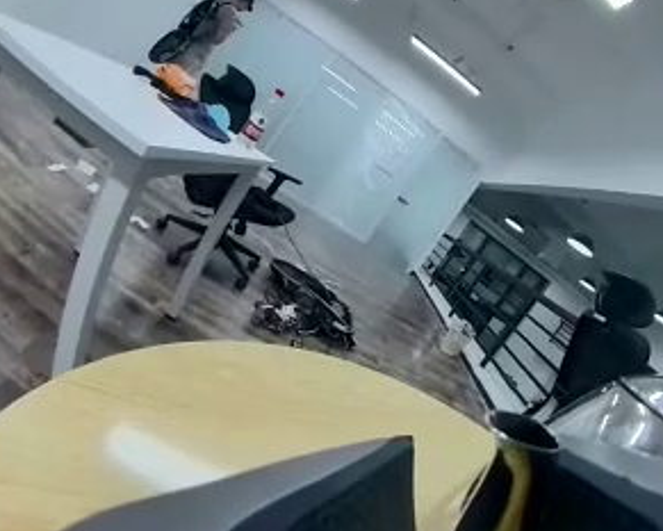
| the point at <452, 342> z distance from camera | 3.07 metres |
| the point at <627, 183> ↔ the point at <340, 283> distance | 2.84 metres |
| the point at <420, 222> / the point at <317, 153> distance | 2.07 metres |
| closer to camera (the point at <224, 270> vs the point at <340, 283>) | the point at <224, 270> |
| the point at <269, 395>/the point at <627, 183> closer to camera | the point at <269, 395> |
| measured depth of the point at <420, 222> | 5.94 metres |
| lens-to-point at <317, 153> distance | 5.72 metres |
